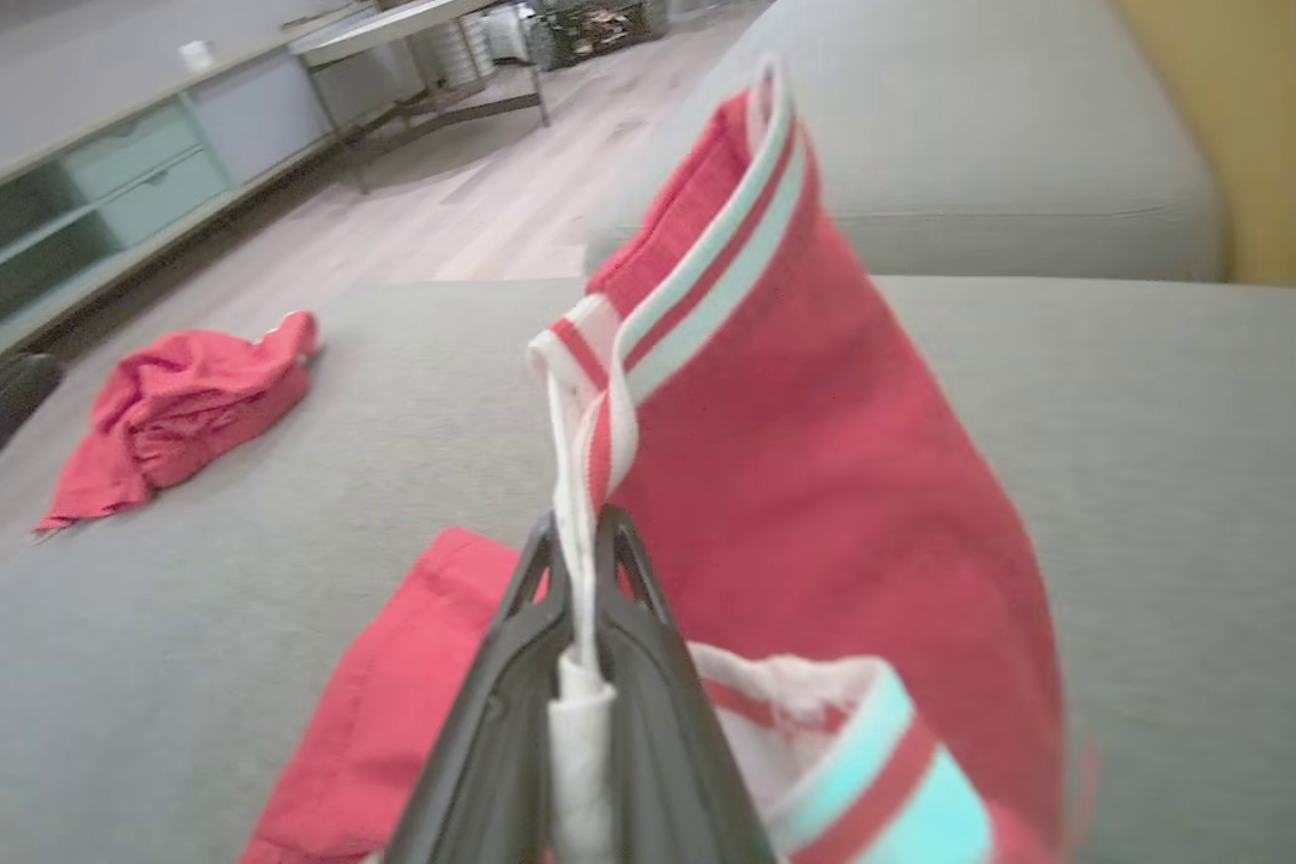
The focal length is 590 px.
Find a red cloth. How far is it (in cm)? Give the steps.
Location: (199, 391)
Opposite edges: (132, 353), (201, 467)
Span in pixels = sqrt((201 - 132)**2 + (467 - 353)**2) = 133 px
Real span ~ 9.4 cm
Depth = focal length * real span / span in pixels = 590 * 9.4 / 133 = 41.7 cm
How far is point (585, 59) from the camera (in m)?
2.889
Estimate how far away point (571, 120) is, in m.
2.174
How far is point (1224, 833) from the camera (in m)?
0.148
